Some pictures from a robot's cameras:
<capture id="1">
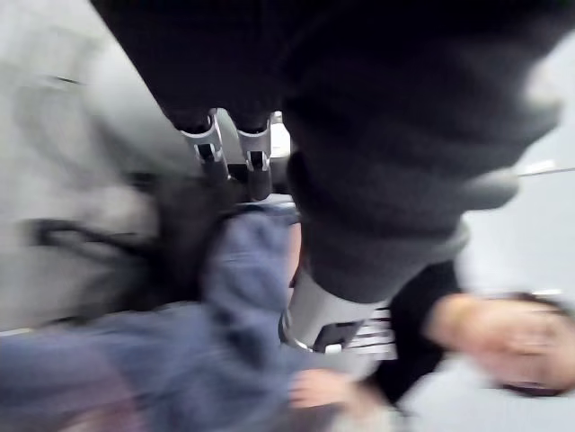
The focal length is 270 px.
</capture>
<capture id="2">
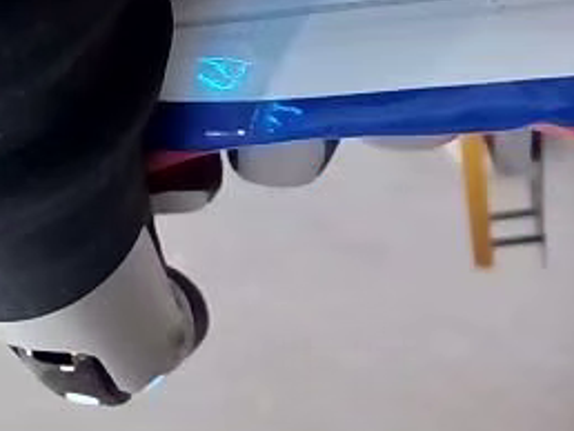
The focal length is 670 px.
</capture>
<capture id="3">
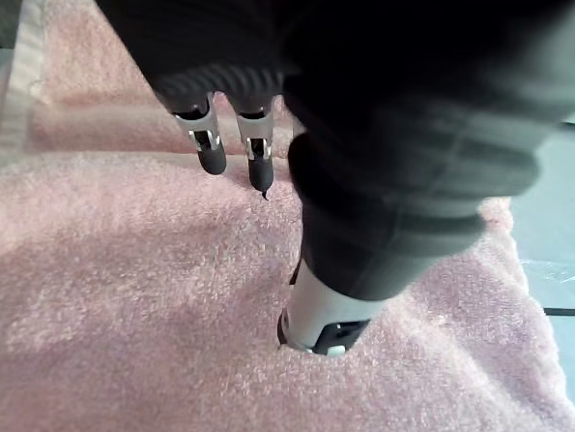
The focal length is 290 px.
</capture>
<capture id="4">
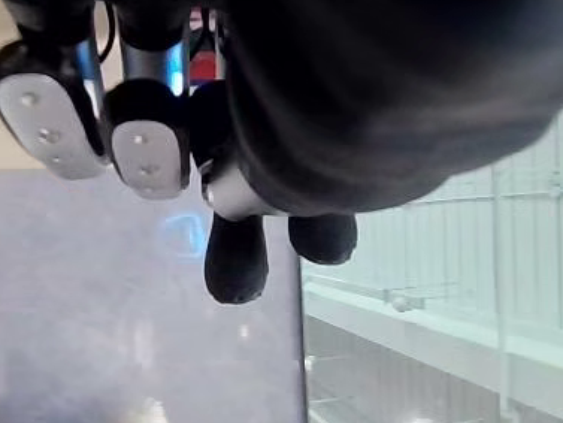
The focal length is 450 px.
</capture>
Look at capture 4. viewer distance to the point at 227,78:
7.3 cm.
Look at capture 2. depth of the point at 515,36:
8.0 cm.
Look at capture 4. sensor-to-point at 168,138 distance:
9.6 cm.
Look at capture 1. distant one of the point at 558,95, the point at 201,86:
The point at 201,86.
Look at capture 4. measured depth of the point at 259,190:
8.8 cm.
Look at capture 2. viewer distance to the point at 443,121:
9.0 cm.
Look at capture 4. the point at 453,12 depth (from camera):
4.9 cm.
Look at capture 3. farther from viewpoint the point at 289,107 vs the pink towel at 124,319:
The pink towel at 124,319.
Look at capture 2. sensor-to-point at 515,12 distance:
7.8 cm.
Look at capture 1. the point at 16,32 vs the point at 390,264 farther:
The point at 16,32.
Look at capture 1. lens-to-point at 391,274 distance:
9.1 cm.
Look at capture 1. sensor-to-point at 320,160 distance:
6.7 cm.
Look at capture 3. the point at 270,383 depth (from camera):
13.6 cm.
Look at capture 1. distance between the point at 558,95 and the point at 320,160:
4.7 cm.
